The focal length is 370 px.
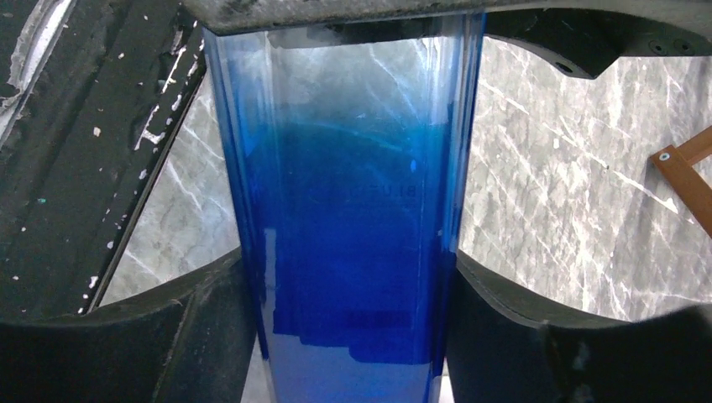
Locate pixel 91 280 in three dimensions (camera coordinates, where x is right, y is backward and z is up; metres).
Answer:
(-0.143, -0.189, -0.043)

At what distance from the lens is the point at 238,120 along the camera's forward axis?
0.270ft

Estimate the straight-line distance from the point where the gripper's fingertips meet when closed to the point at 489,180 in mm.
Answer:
167

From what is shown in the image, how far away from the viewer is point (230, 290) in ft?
0.336

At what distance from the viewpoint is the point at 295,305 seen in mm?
101

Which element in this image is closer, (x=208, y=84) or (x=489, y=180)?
(x=208, y=84)

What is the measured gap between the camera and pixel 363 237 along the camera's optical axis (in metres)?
0.092

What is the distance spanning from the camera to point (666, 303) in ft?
1.190

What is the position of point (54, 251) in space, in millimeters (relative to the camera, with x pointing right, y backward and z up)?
(-156, -183, -26)

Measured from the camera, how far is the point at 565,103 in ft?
0.982

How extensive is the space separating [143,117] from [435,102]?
0.177 m

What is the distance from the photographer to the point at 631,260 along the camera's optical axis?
1.116 feet

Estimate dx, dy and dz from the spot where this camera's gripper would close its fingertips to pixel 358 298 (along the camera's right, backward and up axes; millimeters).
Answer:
(5, 50, -8)

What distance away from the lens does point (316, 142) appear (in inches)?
3.28

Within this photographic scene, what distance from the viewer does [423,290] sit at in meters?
0.099

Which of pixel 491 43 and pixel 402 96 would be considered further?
pixel 491 43

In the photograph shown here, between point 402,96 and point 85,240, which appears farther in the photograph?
point 85,240

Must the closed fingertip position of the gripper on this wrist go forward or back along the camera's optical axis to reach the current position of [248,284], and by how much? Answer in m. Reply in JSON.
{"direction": "back", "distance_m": 0.037}

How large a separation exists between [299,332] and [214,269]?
0.030 m

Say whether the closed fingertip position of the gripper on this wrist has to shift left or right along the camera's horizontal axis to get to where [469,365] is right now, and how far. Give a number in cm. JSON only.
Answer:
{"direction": "right", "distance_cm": 3.1}

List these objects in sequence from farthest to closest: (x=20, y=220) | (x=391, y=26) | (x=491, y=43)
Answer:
1. (x=491, y=43)
2. (x=20, y=220)
3. (x=391, y=26)

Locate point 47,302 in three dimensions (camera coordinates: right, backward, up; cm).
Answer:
(-16.0, -18.3, -5.2)

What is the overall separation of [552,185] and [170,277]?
0.940ft

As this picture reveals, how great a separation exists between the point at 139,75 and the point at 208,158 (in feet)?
0.179

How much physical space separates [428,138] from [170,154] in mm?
169

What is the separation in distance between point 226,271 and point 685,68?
0.456 metres

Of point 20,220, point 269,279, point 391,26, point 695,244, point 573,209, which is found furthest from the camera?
point 695,244
